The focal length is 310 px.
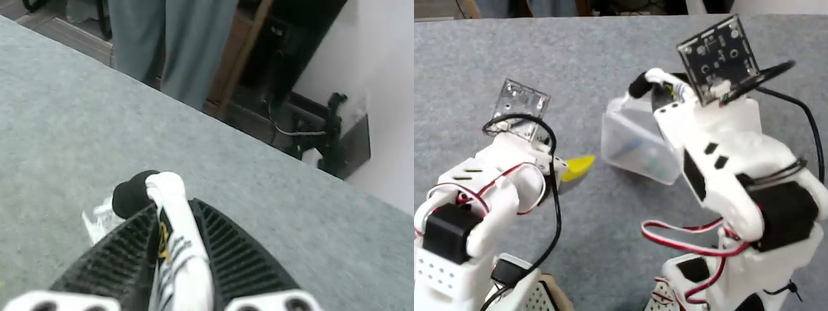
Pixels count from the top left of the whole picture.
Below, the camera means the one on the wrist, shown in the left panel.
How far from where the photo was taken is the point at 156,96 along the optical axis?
0.556 m

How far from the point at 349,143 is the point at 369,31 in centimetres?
52.8

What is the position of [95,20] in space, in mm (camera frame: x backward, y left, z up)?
(-1783, 642, 774)

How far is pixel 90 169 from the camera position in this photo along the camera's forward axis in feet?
1.426

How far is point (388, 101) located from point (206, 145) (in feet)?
3.560

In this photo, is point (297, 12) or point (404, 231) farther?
point (297, 12)

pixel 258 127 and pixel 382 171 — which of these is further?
pixel 258 127

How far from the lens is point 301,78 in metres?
1.762

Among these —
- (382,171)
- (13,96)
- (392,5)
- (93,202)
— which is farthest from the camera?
(392,5)

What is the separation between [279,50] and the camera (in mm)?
1580

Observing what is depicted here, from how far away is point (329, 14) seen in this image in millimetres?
1369

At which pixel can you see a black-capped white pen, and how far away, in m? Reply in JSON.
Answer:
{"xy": [177, 244], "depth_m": 0.106}

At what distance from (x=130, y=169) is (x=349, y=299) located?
1.143ft

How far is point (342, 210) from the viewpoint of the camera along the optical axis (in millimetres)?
510

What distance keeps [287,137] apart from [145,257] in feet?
5.300

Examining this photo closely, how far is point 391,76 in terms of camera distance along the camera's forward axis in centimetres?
135.7

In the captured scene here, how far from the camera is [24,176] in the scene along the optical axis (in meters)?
0.404

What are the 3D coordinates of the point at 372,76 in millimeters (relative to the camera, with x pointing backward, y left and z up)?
(-1526, -796, 379)
